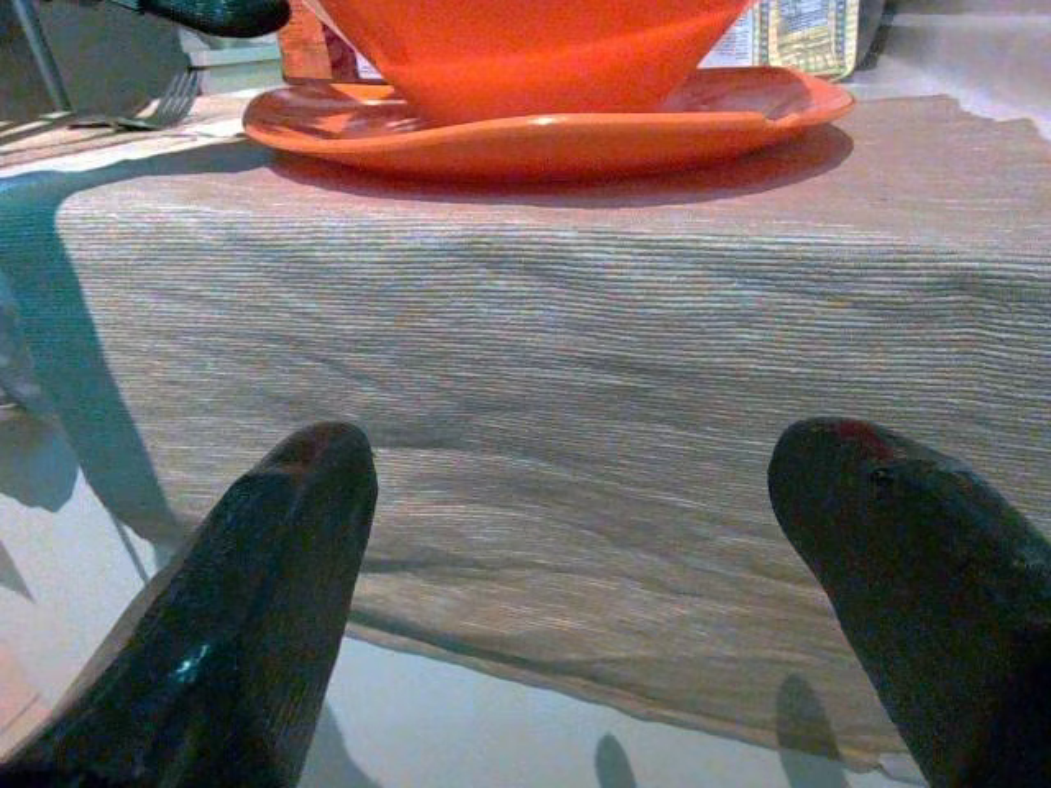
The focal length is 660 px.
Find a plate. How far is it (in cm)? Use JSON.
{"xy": [728, 114], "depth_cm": 15.6}
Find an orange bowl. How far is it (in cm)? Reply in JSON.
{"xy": [465, 61], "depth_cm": 20.2}
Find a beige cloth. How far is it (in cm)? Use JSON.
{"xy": [575, 370], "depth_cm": 16.8}
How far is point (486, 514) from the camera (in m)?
0.211
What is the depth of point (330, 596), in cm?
8.2
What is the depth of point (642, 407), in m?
0.168
